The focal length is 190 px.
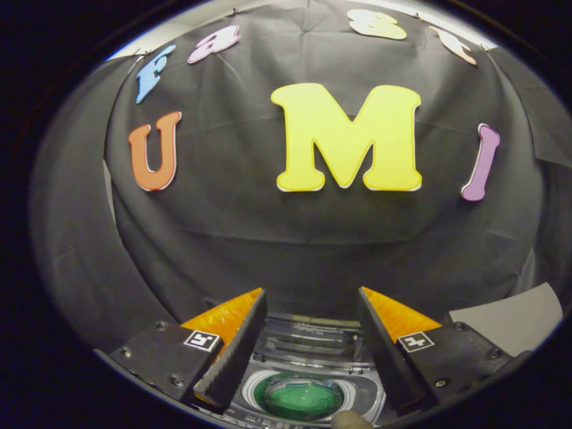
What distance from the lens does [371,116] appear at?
1.140ft

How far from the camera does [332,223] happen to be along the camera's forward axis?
47.3 centimetres

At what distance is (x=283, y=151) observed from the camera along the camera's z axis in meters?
0.428

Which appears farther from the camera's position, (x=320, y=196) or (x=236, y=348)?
(x=320, y=196)

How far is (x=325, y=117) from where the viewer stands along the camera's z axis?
1.223ft

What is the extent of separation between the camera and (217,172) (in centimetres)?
48.6

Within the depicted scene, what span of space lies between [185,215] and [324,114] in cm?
52.8

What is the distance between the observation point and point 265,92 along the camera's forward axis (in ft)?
1.234

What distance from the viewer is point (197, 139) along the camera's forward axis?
461 mm

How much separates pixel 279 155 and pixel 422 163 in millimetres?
349

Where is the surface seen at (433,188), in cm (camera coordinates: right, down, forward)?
(37.0, -7.9, 37.8)

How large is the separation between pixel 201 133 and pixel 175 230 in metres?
0.385

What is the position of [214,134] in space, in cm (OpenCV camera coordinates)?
(-20.0, -24.0, 44.6)

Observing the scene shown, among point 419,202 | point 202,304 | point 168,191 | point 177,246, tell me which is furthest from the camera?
point 202,304

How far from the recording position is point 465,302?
441mm

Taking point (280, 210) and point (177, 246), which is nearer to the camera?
point (280, 210)

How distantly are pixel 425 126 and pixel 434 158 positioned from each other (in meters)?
0.097
